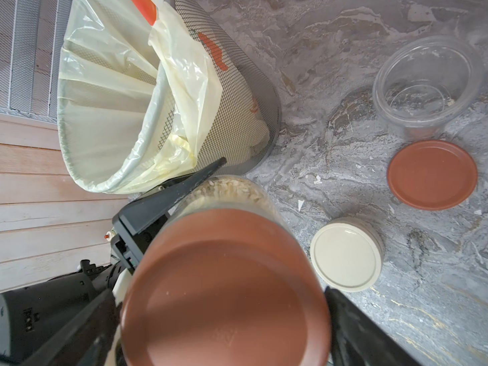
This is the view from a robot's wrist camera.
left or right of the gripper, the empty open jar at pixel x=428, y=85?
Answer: right
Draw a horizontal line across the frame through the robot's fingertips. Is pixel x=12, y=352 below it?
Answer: yes
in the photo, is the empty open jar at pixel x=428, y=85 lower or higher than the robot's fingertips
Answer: higher
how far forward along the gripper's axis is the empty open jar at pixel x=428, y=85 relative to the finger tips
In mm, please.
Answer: 253mm
